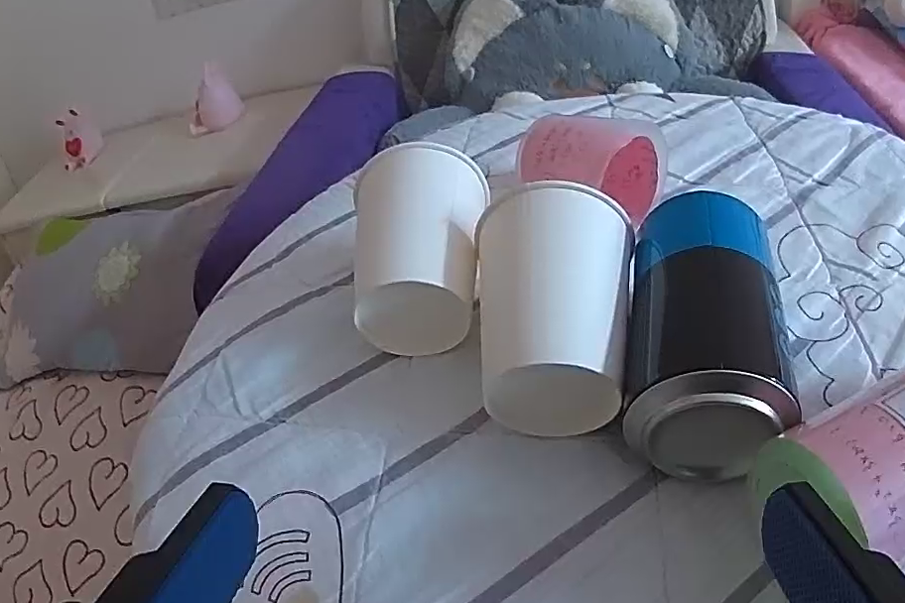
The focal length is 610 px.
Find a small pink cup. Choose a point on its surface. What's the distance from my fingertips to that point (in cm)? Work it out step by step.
Where the fingertips would meet: at (504, 471), depth ≈ 13.1 cm
Small pink cup: at (599, 154), depth ≈ 30.9 cm
Ahead = object depth - fingertip depth = 30.9 - 13.1 = 17.8 cm
Right of the fingertips ≈ 4.9 cm
Down from the fingertips ≈ -11.7 cm
Straight-line distance = √(ahead² + right² + down²) = √(17.8² + 4.9² + (-11.7)²) = 21.9 cm
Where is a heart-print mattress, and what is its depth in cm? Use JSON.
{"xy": [3, 471], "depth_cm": 77.6}
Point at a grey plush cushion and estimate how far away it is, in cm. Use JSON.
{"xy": [570, 55], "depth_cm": 87.1}
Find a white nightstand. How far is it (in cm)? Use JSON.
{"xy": [142, 165], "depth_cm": 114.6}
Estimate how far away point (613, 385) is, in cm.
21.1
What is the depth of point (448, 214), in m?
0.274
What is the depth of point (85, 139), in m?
1.236
